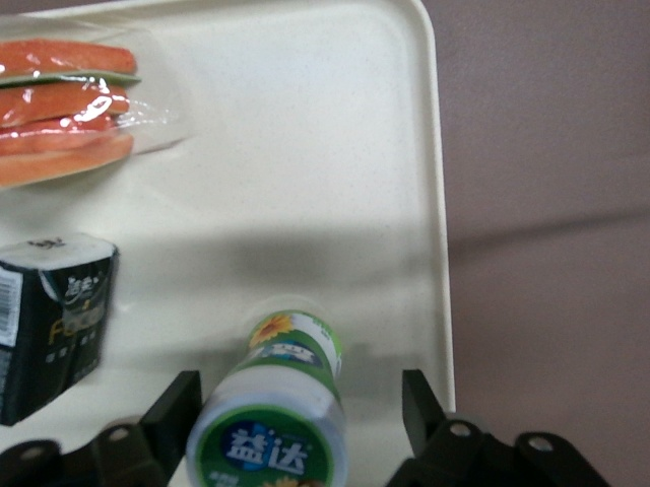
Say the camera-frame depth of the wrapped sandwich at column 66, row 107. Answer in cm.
15.4 centimeters
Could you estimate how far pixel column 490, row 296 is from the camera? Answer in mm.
200 millimeters
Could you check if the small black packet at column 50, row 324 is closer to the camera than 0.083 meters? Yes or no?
no
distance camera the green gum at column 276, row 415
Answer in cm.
12.1 centimeters
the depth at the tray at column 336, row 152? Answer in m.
0.191 meters
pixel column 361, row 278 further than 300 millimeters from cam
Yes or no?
no
